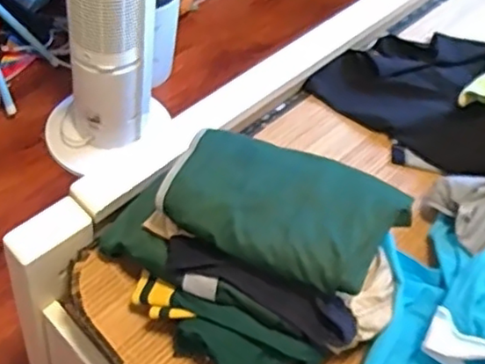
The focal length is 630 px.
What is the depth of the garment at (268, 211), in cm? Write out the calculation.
Endpoints: (172, 167), (378, 250)
Actual span ≈ 24.0 cm
Apparent span = √((378 - 172)² + (250 - 167)²) = 222 px
Depth = focal length × actual span / apparent span = 630 × 24.0 / 222 = 68.1 cm
